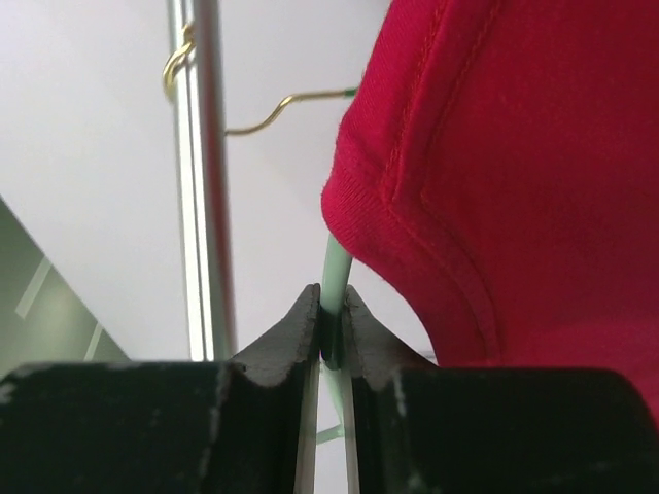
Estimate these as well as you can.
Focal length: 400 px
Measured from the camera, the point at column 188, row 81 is 13 centimeters away.
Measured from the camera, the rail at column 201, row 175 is 12 centimeters away.
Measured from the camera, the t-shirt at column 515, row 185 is 12 centimeters away.
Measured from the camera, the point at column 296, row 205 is 61 centimeters away.
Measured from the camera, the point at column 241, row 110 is 50 centimeters away.
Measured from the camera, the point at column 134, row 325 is 83 centimeters away.
